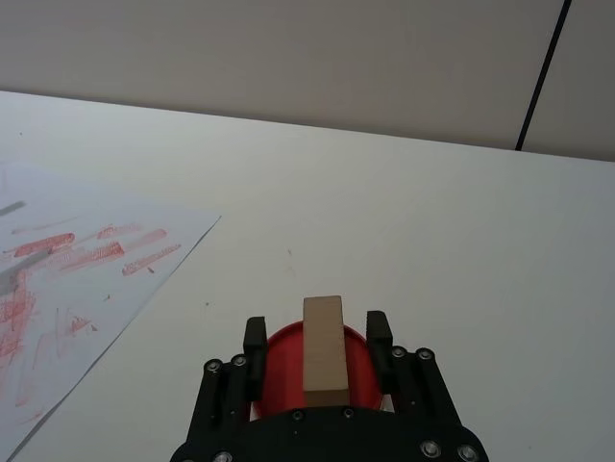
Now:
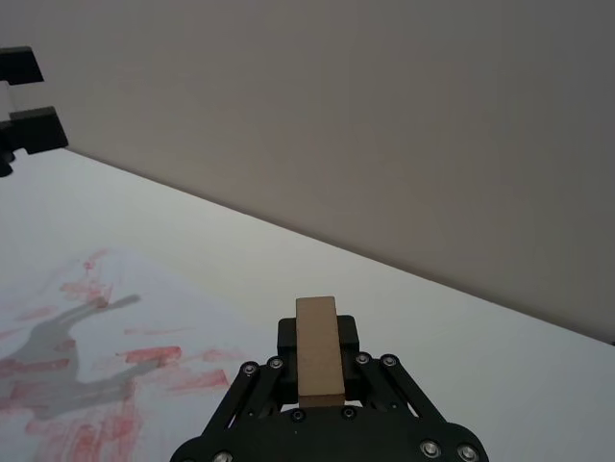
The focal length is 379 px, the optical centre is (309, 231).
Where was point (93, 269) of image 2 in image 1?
out of view
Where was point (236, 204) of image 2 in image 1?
[130, 98]
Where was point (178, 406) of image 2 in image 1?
[72, 281]
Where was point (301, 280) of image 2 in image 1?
[199, 151]
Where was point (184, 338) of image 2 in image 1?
[77, 224]
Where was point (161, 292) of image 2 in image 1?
[50, 191]
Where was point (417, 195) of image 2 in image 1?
[301, 33]
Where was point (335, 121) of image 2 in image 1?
out of view
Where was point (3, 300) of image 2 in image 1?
out of view
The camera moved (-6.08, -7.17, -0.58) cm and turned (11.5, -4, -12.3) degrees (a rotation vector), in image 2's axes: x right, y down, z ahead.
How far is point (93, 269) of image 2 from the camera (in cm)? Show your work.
Match in image 1: out of view, so can't triangulate
Depth by eye ≈ 38.4 cm
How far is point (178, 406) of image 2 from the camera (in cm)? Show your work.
Match in image 1: (72, 281)
Lens distortion: small
Without the rotation = (72, 281) rotated by (-11.5, 4, 12.3) degrees = (87, 307)
Parallax in y = 307 − 406 = -99 px
Pixels from centre = 307 − 231 = 76 px
Depth = (focal length × move down − pixels from centre × move ahead) / parallax = (379 × (-7.17) − 76 × (-0.58)) / (-99) = (-2717.43 − (-44.08)) / (-99) = -2673.35 / (-99) = 27.0 cm
